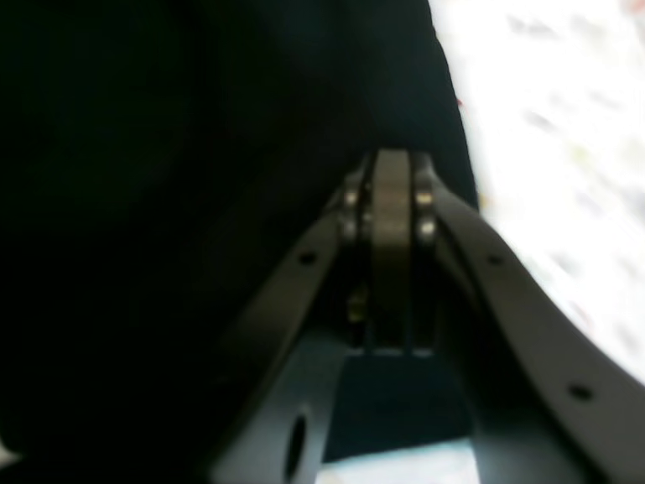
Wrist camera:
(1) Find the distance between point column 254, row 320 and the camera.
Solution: I'd estimate 2.9 in.
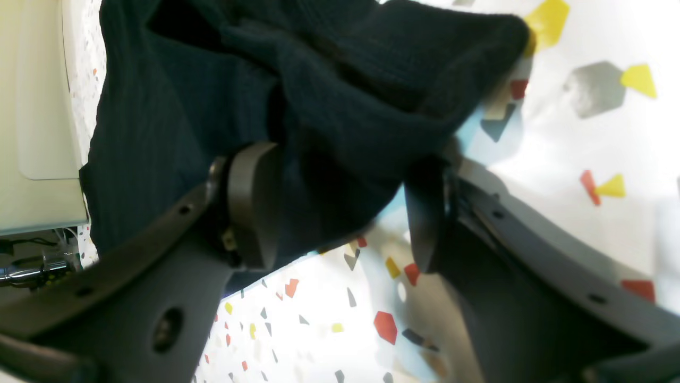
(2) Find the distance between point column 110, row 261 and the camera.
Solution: I'd estimate 2.4 in.
